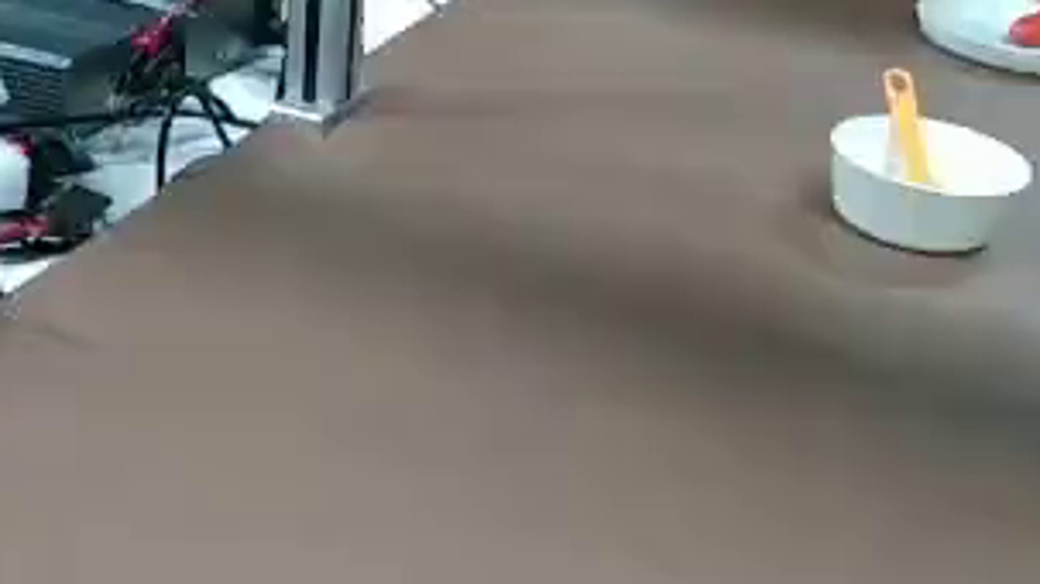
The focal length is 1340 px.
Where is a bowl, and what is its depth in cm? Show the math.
Location: (979, 173)
Opposite edges: (830, 175), (1015, 196)
Size in pixels = √((1015 - 830)² + (196 - 175)²) = 186 px
True size ≈ 10.5 cm
Depth = focal length · true size / size in pixels = 1340 · 10.5 / 186 = 75.6 cm
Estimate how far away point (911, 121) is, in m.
0.848
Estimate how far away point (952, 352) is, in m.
0.699
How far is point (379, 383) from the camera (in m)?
0.633
